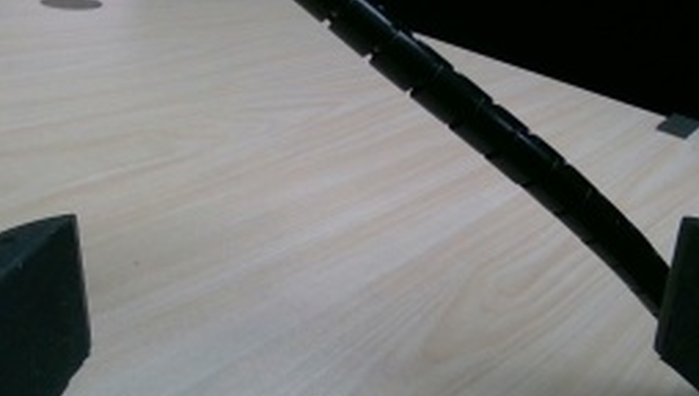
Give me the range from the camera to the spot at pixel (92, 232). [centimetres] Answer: About 22.0 cm
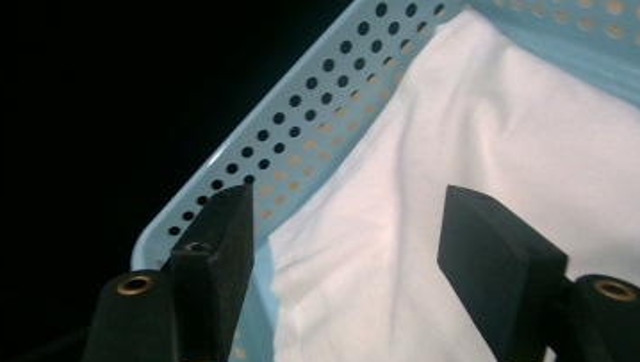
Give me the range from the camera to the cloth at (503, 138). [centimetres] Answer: About 19.7 cm
